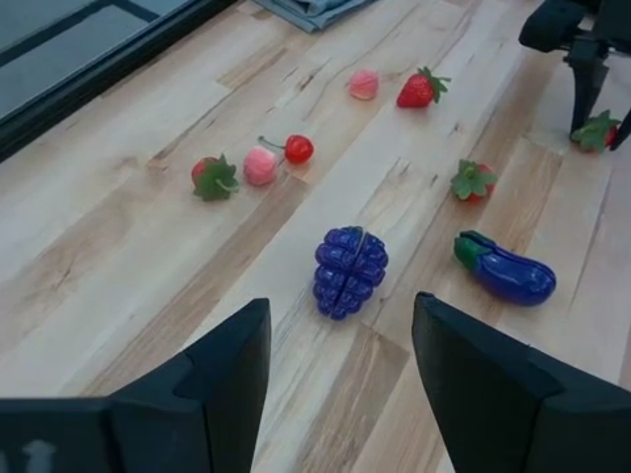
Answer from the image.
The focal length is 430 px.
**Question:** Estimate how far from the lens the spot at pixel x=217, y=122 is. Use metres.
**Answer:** 0.394 m, roughly.

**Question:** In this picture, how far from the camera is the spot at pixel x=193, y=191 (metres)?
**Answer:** Somewhere near 0.349 m.

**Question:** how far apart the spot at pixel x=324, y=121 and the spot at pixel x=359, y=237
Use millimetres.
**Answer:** Close to 166 mm.

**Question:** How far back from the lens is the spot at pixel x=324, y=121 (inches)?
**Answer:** About 16.2 in from the camera.

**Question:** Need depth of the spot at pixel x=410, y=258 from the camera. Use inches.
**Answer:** That's 13.3 in.

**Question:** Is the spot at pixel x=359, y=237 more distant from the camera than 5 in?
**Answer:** Yes.

